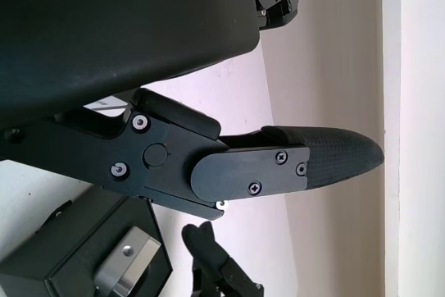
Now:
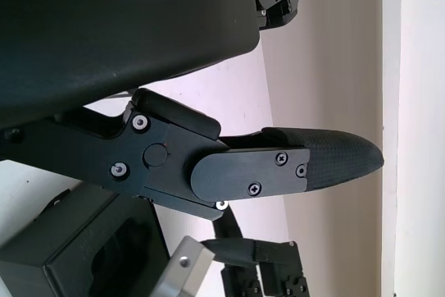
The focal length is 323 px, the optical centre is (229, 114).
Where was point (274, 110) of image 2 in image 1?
[275, 113]
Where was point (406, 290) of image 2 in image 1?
[410, 295]
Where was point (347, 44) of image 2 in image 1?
[348, 48]
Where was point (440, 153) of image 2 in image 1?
[442, 156]
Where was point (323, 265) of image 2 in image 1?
[326, 269]
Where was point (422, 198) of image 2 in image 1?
[425, 201]
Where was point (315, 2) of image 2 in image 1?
[315, 7]
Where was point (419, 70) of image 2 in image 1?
[420, 73]
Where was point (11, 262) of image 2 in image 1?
[13, 276]
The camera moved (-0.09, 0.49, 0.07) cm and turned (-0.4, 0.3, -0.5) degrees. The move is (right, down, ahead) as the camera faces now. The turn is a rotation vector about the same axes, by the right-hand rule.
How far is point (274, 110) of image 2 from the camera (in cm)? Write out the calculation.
Same point in image 1: (275, 113)
Lens distortion: small
With the camera's turn undone = (275, 113) rotated by (0.4, -0.3, 0.5) degrees = (273, 111)
Parallax in x = 273 - 274 = -1 px, too small to triangulate
Depth: about 65.6 cm
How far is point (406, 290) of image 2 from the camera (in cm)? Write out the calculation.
Same point in image 1: (410, 295)
Lens distortion: small
With the camera's turn undone = (410, 295) rotated by (0.4, -0.3, 0.5) degrees = (406, 293)
Parallax in y = 293 - 290 = 3 px, too small to triangulate
Depth: about 76.0 cm
